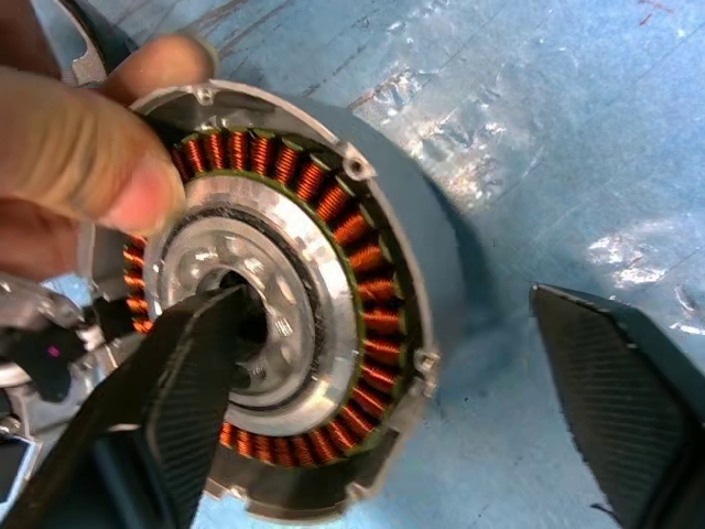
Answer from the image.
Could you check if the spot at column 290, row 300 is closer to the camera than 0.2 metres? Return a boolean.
True
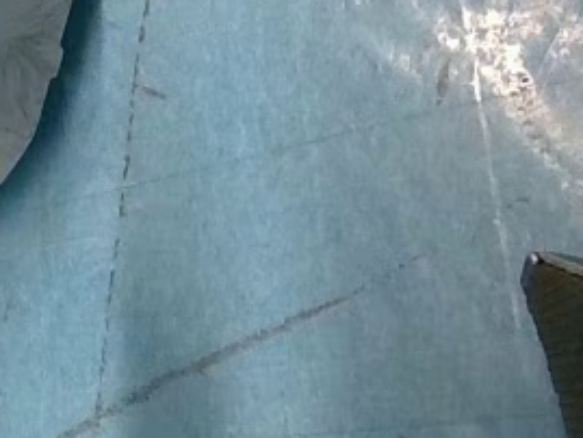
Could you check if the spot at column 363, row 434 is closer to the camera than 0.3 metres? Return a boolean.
True
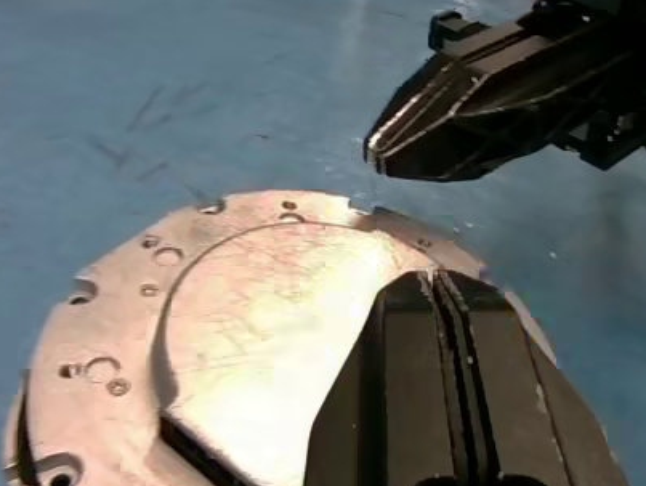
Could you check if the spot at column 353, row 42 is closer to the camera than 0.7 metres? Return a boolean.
True
